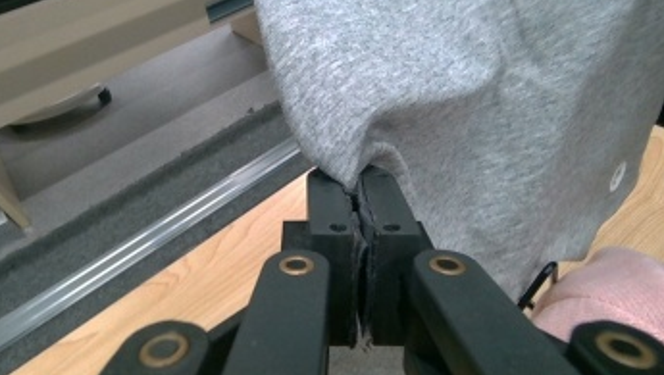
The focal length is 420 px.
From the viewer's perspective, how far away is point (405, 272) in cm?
8.3

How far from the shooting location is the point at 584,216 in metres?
0.19

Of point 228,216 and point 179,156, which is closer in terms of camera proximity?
point 228,216

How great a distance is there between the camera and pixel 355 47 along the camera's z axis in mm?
108

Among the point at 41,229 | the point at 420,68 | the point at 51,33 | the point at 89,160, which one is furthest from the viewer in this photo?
the point at 89,160

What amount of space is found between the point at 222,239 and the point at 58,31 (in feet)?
3.12

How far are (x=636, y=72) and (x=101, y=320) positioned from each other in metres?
0.41

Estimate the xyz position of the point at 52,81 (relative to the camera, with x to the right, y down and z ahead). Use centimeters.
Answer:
(-75.2, -28.5, 105.5)

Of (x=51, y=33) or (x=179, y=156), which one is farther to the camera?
(x=179, y=156)

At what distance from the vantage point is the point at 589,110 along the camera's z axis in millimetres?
162

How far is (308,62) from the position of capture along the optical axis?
10.4 cm

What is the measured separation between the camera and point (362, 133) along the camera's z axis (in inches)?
4.06

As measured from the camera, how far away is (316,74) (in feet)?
0.34

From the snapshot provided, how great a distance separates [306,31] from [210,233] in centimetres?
111.3

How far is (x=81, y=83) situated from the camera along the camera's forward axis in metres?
1.11

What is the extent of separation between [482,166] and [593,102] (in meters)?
0.05

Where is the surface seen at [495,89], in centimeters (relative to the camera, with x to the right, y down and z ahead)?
(5.5, -3.4, 14.5)

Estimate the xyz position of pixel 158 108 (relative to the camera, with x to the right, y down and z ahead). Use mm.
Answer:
(-669, -305, 1553)

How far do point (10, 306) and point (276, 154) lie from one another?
2.758ft

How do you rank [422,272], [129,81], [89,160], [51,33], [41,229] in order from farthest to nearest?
[129,81], [89,160], [41,229], [51,33], [422,272]

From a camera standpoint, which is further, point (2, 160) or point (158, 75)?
point (158, 75)

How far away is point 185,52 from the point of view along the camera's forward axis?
1827mm

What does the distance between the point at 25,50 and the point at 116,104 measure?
0.62 metres
